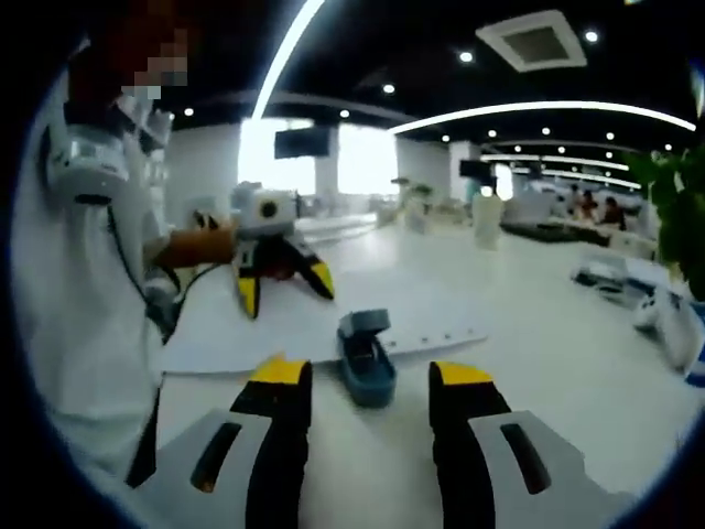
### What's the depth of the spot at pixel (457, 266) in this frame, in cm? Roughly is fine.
39 centimeters

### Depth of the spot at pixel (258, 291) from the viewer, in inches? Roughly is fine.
10 inches

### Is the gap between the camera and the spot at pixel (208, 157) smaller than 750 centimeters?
Yes

